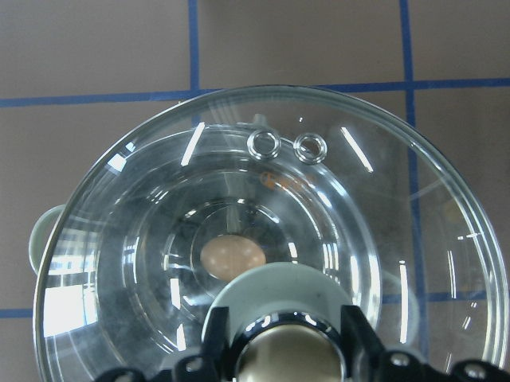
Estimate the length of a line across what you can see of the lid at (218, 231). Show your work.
Physical span ~ 22.2 cm
Opposite edges: (51, 236), (490, 224)
Apparent span = sqrt((490 - 51)**2 + (236 - 224)**2) = 439 px
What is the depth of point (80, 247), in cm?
19.4
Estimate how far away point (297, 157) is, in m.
0.22
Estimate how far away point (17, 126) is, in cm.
41.4
